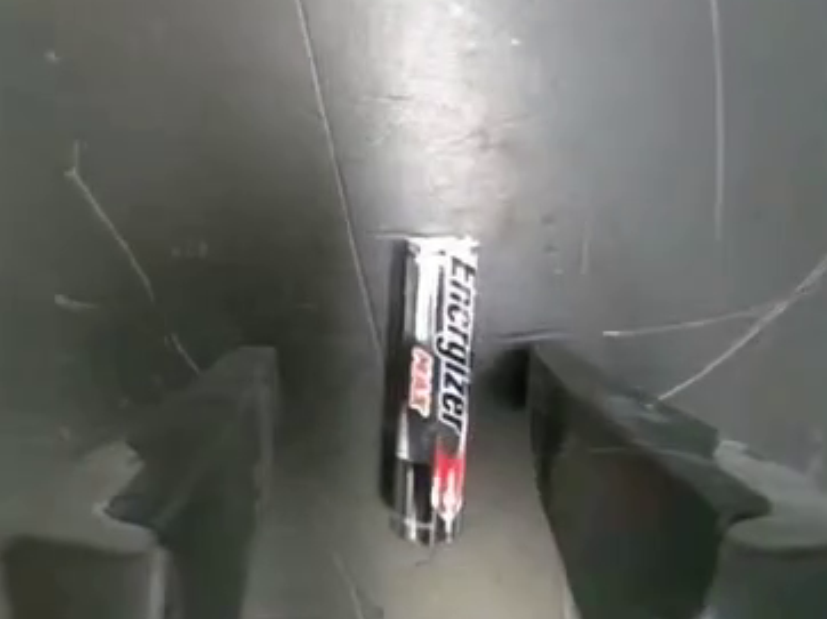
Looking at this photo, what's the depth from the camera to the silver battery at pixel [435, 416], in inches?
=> Roughly 4.1 inches
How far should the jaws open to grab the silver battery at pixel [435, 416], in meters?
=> Roughly 0.012 meters
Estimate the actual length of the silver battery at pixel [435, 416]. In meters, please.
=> Roughly 0.044 meters
